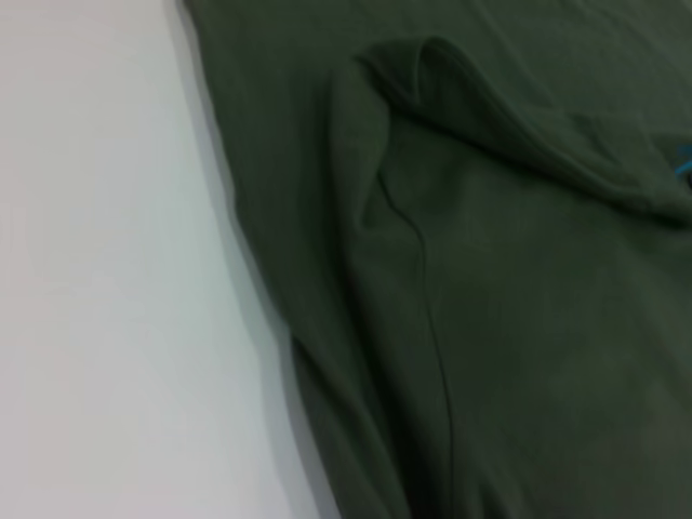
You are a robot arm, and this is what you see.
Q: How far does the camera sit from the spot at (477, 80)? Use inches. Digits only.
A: 11.3
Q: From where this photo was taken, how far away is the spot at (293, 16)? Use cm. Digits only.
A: 31.4
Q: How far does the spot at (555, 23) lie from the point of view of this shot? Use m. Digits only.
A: 0.419
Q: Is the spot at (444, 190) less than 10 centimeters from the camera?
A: Nope
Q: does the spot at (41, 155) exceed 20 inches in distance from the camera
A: Nope
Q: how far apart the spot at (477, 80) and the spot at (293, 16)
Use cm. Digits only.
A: 9.4
